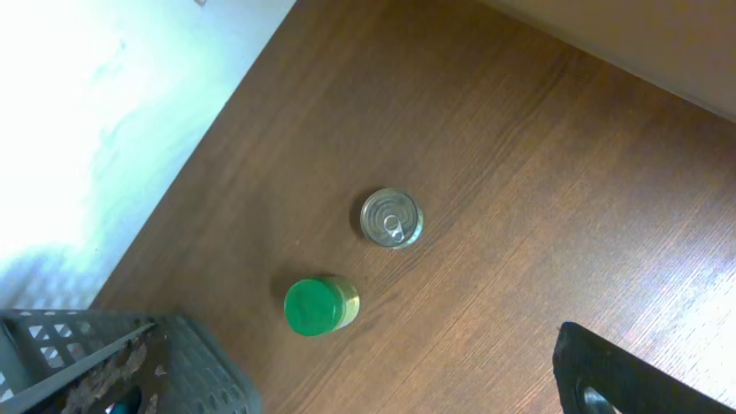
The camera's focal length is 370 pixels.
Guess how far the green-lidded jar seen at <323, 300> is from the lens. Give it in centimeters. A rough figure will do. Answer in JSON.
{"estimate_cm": 42}
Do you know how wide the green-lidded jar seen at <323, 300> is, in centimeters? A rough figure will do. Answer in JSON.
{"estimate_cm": 6}
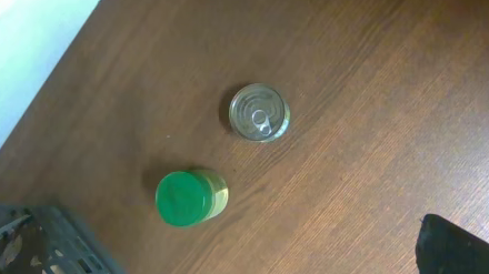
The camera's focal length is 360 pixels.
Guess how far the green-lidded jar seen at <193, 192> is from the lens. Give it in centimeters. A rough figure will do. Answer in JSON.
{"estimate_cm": 42}
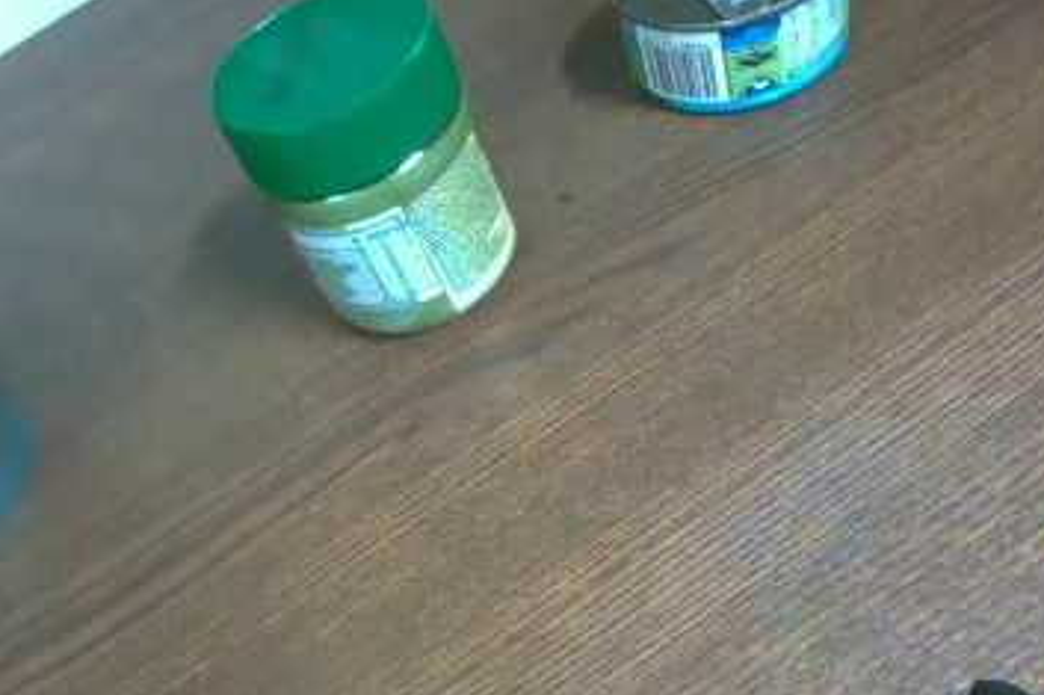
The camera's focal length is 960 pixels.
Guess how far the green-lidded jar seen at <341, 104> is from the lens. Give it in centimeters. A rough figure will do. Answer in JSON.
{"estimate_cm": 24}
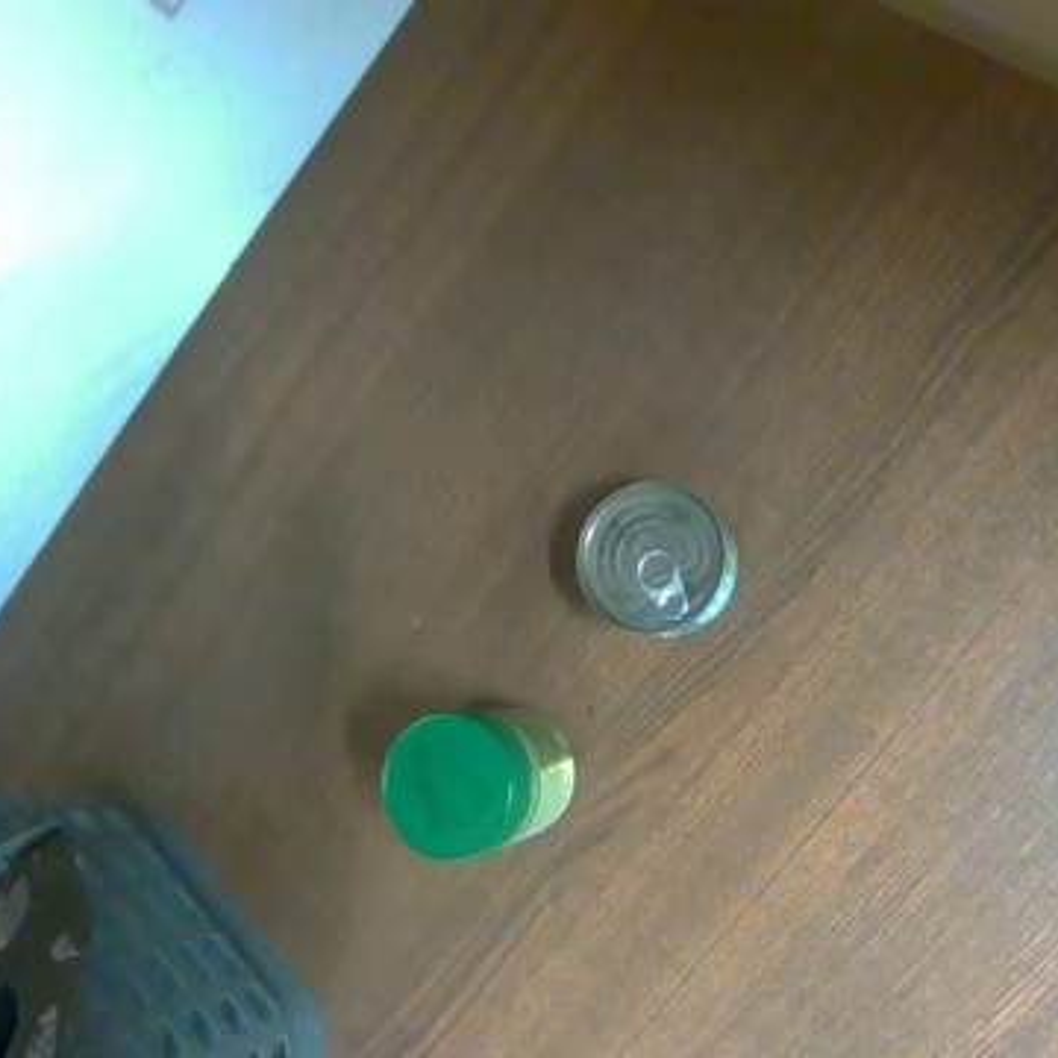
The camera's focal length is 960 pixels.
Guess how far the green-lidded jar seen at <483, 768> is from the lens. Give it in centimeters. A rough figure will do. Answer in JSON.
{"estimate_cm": 42}
